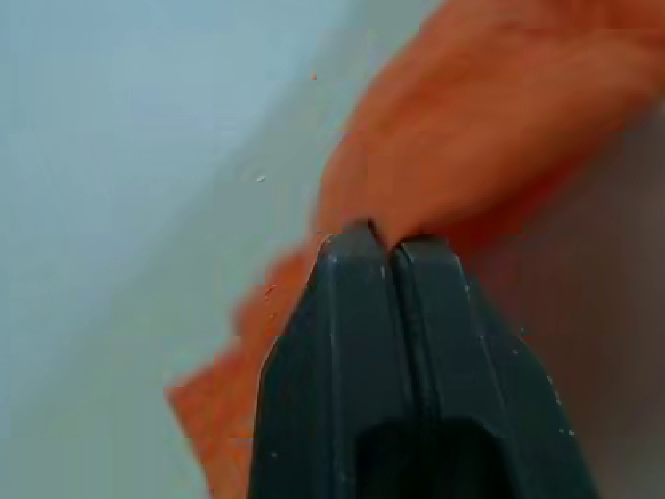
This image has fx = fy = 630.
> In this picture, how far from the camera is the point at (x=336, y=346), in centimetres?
6.7 cm
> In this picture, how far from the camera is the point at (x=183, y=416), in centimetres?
14.1 cm
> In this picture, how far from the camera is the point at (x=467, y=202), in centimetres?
9.6 cm
